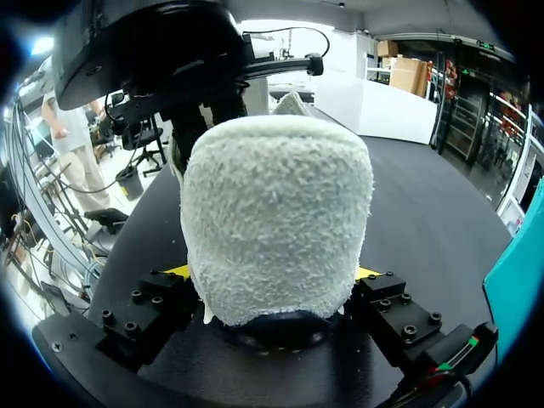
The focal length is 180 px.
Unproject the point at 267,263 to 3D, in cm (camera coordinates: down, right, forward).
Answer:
(2.0, -0.2, 5.4)

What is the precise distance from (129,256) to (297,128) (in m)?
0.19

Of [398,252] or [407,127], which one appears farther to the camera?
[407,127]

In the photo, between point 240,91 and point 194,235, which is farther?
point 240,91

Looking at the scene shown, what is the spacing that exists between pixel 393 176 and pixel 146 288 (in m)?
0.31

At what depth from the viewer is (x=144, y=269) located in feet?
0.40

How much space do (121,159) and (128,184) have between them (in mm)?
1421

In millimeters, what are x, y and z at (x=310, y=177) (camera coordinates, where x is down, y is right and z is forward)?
(-7, 10, 50)

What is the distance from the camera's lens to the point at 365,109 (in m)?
0.34

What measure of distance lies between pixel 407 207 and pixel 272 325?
21.2 centimetres

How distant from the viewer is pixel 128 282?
0.11 metres

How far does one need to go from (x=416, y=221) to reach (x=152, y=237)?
0.29m

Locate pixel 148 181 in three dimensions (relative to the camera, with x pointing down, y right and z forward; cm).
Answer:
(-21.7, -141.1, 166.8)

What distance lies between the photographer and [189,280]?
7.8cm

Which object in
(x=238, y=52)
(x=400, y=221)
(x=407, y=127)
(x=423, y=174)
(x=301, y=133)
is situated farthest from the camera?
(x=407, y=127)

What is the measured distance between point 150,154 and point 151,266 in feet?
7.67

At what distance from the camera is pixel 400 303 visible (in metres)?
0.05

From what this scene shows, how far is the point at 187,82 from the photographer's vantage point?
0.242 feet

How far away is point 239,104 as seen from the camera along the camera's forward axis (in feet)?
0.31

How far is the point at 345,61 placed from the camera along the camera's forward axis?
3.06 m

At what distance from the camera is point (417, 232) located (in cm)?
14.8

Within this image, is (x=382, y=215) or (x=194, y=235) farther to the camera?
(x=382, y=215)

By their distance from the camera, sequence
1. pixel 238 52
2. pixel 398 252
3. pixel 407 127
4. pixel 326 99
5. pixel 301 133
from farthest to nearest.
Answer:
pixel 326 99, pixel 407 127, pixel 398 252, pixel 238 52, pixel 301 133
